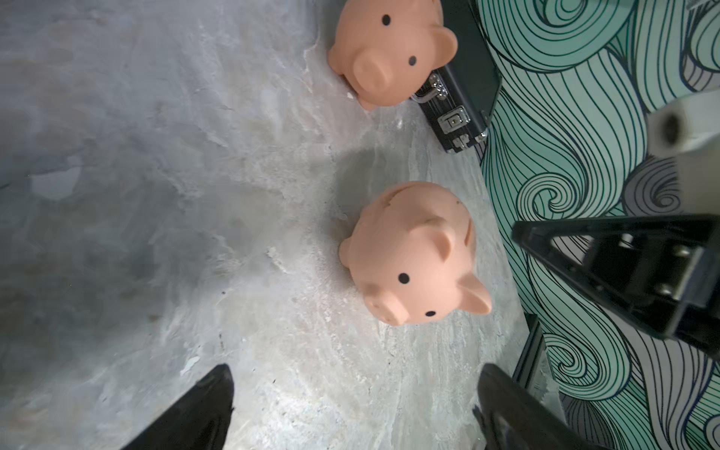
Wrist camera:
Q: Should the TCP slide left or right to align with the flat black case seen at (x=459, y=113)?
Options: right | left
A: right
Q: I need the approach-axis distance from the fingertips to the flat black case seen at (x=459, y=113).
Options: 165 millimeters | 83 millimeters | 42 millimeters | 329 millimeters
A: 329 millimeters
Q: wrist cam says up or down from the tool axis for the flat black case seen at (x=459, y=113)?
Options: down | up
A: up
